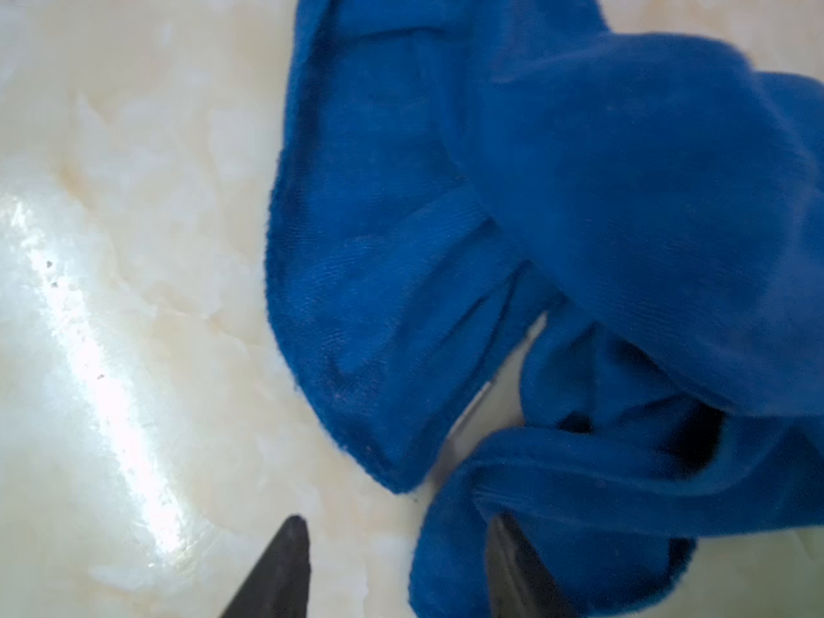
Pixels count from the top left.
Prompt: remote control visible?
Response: No

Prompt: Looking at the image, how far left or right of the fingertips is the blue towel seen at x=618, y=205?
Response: 5.9 centimeters right

